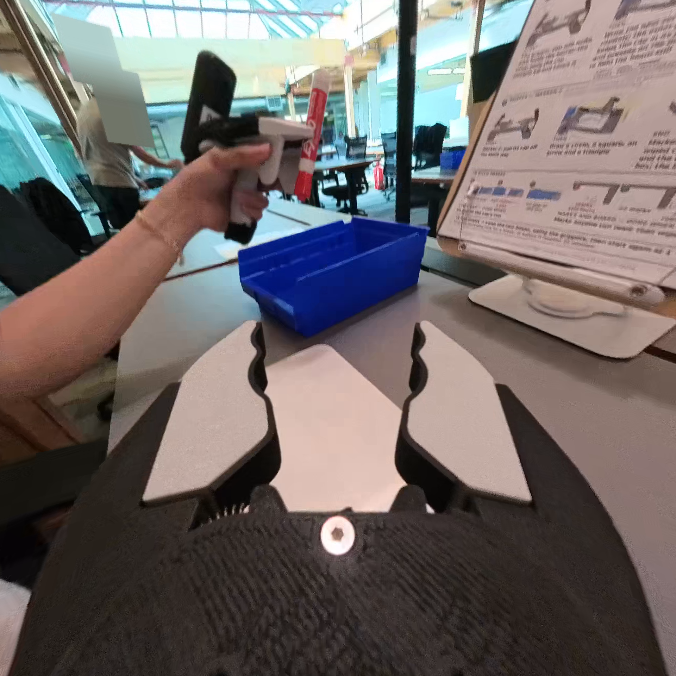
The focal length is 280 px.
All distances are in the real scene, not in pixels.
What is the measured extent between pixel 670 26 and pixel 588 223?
0.585 feet

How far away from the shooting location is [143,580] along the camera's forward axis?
45 millimetres

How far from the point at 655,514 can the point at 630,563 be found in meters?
0.254

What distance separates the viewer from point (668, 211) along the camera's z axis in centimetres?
26.2

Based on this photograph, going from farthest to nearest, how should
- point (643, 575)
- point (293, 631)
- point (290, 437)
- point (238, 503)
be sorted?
point (290, 437), point (643, 575), point (238, 503), point (293, 631)

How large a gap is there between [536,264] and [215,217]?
381mm

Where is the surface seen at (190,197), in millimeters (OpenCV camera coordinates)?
(-171, -162, 327)

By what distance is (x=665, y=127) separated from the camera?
265mm

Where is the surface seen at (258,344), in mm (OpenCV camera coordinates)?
(-33, 3, 117)

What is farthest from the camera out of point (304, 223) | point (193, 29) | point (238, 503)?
point (193, 29)

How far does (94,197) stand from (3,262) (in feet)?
7.939

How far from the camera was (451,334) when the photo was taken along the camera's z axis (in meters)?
0.415

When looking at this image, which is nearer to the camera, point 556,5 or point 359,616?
point 359,616

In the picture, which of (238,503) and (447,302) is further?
(447,302)

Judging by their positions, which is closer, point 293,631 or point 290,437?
point 293,631

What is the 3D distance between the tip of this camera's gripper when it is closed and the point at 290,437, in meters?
0.192

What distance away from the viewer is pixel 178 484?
0.202ft

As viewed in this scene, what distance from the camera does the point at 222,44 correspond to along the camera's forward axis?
4.912m

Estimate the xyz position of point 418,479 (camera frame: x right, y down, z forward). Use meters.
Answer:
(0.020, 0.036, 0.071)

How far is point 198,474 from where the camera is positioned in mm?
63

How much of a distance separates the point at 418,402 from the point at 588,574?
0.146 ft

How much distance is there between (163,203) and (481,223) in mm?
404

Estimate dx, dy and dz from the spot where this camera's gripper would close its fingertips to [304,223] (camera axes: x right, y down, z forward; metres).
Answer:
(-0.128, -0.426, 0.929)

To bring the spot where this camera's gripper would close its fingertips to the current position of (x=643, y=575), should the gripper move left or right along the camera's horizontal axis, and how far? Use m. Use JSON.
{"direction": "right", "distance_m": 0.194}

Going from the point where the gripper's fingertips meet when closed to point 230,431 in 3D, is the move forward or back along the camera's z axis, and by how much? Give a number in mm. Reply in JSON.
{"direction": "back", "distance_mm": 71}

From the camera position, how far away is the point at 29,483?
1.108 feet

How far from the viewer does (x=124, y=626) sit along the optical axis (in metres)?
0.040
